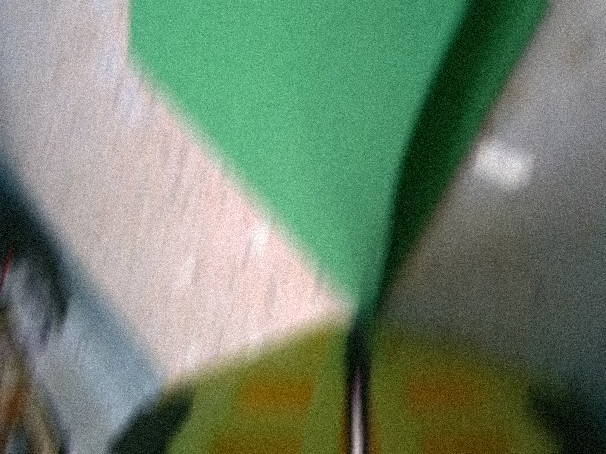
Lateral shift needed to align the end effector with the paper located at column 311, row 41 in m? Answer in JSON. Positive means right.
{"right_m": -0.008}
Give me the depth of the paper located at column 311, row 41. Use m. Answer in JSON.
{"answer_m": 0.079}
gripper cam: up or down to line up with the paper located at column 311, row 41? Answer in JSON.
{"answer": "up"}
